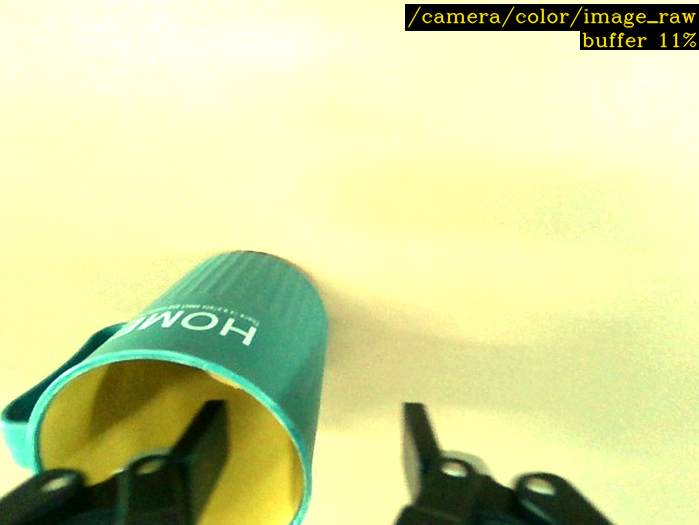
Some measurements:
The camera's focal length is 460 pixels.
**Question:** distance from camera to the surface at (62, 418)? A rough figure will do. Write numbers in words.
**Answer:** fourteen centimetres

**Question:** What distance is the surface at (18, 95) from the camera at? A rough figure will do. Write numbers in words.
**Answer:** nineteen centimetres

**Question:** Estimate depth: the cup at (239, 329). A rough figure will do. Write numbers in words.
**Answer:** fourteen centimetres

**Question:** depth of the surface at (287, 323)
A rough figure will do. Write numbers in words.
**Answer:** seventeen centimetres

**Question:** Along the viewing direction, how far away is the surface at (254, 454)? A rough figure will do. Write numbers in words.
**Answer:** nineteen centimetres

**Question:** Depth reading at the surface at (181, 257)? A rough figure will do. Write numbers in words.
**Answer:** twenty-one centimetres

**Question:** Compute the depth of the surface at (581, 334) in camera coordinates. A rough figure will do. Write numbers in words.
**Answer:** twenty-two centimetres

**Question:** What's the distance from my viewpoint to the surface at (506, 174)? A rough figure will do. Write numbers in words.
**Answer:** nineteen centimetres

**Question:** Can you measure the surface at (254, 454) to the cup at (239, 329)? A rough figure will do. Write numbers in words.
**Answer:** eight centimetres

